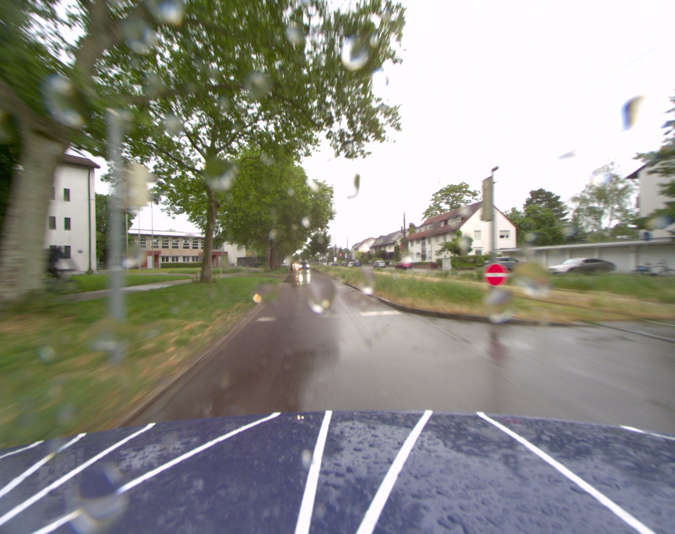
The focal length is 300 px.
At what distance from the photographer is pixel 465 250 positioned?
41.3 metres

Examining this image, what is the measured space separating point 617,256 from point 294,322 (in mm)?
28550

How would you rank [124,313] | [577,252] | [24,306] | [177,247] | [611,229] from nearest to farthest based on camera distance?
[24,306]
[124,313]
[577,252]
[611,229]
[177,247]

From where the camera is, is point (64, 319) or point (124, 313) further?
point (124, 313)

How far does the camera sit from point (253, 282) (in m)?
19.8

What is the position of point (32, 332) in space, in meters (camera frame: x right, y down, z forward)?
(-5.67, 1.21, 5.32)

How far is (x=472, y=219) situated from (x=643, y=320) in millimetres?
43122

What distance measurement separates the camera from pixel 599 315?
27.0ft

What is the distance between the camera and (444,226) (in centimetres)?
5308

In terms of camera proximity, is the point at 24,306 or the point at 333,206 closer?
the point at 24,306

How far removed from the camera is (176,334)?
6.12m

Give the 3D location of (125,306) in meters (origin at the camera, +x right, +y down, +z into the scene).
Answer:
(-6.54, 1.20, 8.89)

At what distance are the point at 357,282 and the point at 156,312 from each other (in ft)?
37.0

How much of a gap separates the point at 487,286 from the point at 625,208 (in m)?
46.6

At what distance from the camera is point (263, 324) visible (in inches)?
319

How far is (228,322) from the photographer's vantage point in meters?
8.08

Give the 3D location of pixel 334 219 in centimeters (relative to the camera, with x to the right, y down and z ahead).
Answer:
(-64, -745, 4596)

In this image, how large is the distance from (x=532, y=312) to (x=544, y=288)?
7.01 metres

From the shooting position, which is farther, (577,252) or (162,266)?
(162,266)

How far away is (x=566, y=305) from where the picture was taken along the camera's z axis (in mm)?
10314

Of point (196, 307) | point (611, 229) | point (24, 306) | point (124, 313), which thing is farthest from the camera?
point (611, 229)

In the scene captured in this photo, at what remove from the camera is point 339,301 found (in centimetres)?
1200

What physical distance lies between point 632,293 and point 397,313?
897cm
